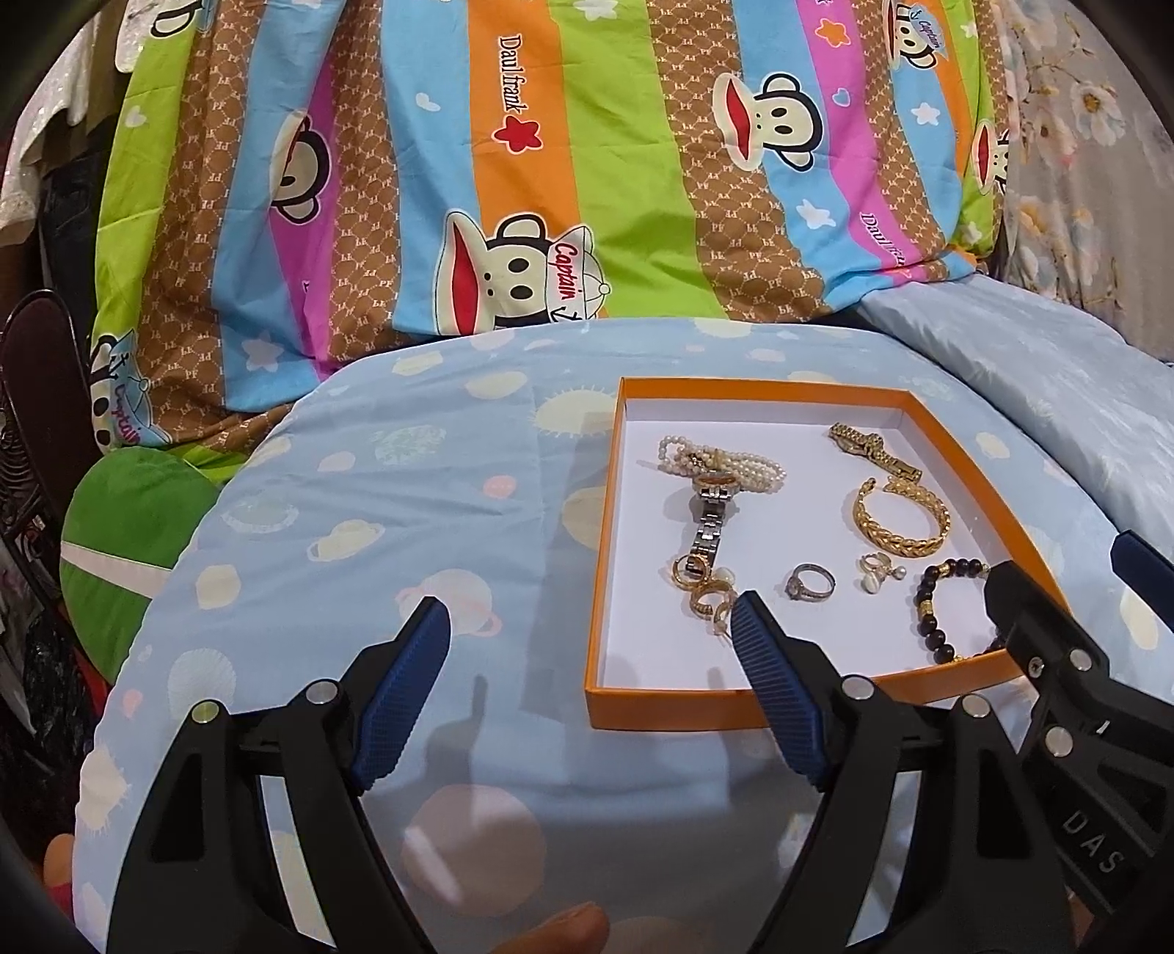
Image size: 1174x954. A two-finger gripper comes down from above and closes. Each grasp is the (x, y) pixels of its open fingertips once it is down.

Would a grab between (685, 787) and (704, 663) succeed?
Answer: Yes

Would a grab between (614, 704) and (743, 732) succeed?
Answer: No

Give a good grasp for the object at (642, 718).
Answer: [[657, 762], [682, 682]]

